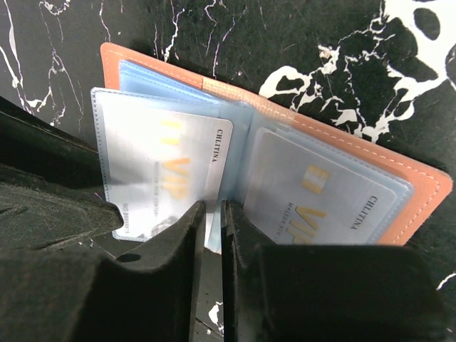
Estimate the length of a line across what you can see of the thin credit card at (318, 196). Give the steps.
Real span ≈ 6.0 cm
Opposite edges: (249, 180), (396, 214)
Span in the image = √((396 - 249)² + (214 - 180)²) = 151 px
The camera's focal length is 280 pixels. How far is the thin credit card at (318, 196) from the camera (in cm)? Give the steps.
Depth = focal length × real span / span in the image = 280 × 6.0 / 151 = 11.1 cm
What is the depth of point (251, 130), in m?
0.119
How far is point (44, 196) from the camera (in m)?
0.100
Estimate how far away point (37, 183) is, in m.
0.101
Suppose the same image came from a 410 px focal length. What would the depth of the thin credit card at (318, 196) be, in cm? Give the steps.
Depth = focal length × real span / span in the image = 410 × 6.0 / 151 = 16.3 cm
